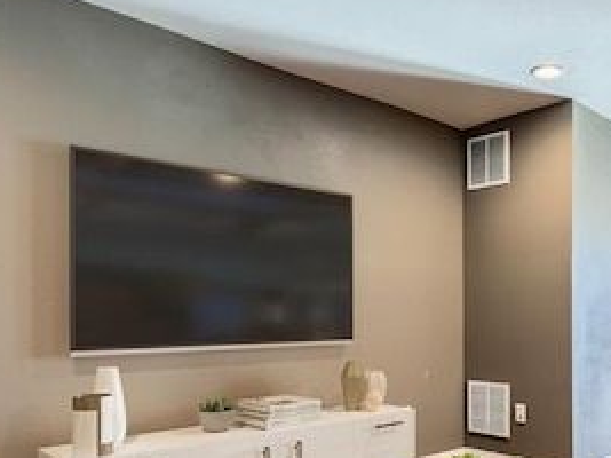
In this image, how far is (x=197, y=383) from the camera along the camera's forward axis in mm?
3193

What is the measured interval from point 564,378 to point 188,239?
2.32 metres

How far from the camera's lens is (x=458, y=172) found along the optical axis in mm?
4380

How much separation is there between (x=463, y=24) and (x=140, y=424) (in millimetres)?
2389

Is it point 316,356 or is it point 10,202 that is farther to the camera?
point 316,356

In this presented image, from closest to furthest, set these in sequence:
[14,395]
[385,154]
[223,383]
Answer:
[14,395] → [223,383] → [385,154]

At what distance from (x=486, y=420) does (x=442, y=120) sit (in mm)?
2116

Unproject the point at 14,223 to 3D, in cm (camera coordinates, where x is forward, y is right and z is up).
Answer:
(286, -113, -1)

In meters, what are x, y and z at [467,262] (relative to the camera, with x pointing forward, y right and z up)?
(4.26, 1.17, -0.23)

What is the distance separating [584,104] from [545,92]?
358 millimetres

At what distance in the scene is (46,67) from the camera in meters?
3.04

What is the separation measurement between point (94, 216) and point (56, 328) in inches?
19.9

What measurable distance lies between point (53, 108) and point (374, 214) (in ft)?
5.80

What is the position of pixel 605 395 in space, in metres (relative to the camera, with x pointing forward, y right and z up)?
(3.66, 1.98, -1.09)

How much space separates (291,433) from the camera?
9.79 ft

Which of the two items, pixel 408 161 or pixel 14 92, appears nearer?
pixel 14 92

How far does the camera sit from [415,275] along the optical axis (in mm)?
4058

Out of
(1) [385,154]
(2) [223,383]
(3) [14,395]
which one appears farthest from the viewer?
(1) [385,154]

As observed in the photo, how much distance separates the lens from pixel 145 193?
308 cm

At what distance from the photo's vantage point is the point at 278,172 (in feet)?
11.8

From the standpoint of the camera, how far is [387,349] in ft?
12.7

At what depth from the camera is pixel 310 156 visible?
3.72 m

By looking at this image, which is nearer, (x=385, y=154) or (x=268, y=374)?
(x=268, y=374)
